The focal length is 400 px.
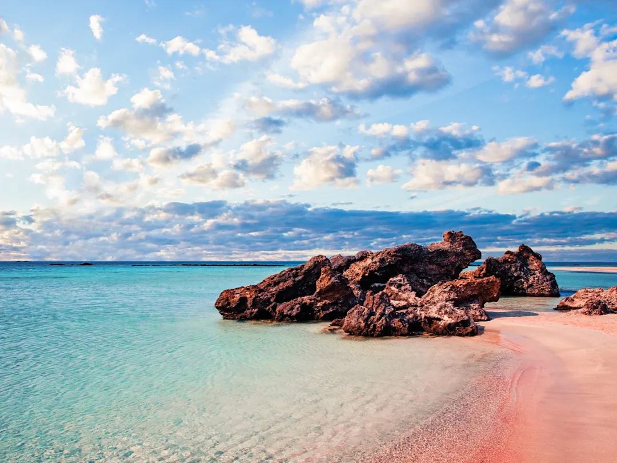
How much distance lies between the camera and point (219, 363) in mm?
9094

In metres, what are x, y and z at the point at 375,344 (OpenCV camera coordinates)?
(1.82, 3.09, 10.88)

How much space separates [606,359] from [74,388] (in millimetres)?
10776

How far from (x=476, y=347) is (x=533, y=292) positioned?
17552 mm

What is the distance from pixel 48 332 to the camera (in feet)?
41.7

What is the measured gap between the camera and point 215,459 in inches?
187

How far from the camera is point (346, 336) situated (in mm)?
12031

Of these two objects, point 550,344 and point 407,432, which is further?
point 550,344

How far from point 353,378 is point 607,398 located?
13.4 feet

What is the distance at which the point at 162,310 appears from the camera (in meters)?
18.8

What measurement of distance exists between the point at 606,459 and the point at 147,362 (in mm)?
8609

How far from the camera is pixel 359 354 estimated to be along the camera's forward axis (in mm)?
9820

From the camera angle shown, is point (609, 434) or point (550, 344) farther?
point (550, 344)

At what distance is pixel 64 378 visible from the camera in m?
7.95

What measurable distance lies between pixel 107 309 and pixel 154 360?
11.2 metres

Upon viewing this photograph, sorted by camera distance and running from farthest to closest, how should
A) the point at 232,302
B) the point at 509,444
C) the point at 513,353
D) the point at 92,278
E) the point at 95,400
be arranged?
the point at 92,278 → the point at 232,302 → the point at 513,353 → the point at 95,400 → the point at 509,444

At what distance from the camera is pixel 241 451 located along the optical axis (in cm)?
491

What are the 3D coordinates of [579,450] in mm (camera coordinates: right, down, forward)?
(3081, 2490, 4512)

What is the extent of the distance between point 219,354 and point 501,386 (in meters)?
6.40

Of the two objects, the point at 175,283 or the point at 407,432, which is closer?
the point at 407,432

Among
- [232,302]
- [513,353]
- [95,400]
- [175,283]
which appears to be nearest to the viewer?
[95,400]

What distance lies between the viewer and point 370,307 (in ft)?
42.3

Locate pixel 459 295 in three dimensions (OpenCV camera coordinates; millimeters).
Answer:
(5553, 2371, 14641)
